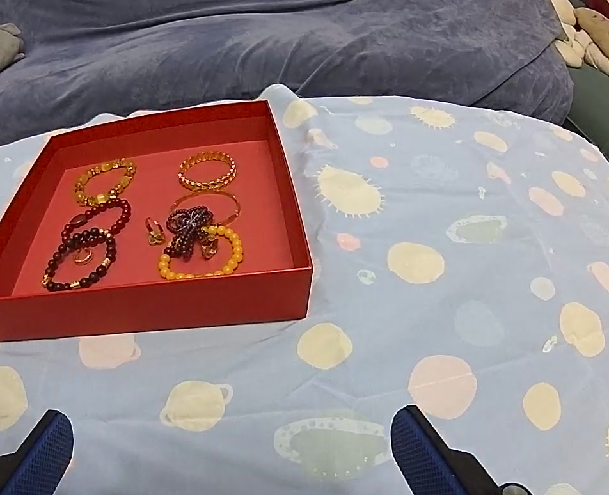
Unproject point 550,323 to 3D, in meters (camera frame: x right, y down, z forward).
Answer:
(0.199, 0.050, 0.268)

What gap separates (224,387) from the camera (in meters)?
0.222

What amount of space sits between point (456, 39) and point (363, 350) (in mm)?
1043

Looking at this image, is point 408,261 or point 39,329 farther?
point 408,261

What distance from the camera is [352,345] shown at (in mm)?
247

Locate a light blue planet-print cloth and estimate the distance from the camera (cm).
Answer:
(455, 290), 28.6 cm

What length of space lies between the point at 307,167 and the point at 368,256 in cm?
11.2

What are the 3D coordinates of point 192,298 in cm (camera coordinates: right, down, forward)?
(-6.6, 3.0, 22.8)

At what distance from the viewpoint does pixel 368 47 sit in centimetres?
89.2

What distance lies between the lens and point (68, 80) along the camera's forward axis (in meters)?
0.804

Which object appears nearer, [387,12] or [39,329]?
[39,329]

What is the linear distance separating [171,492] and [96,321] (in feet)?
0.396

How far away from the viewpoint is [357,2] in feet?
3.572

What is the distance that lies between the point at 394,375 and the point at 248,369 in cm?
9.1

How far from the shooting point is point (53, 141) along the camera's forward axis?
0.360m

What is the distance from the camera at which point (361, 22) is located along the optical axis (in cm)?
102.2

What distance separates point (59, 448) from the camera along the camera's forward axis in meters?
0.084

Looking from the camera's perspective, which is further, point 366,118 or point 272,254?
point 366,118

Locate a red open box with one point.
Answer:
[141,309]
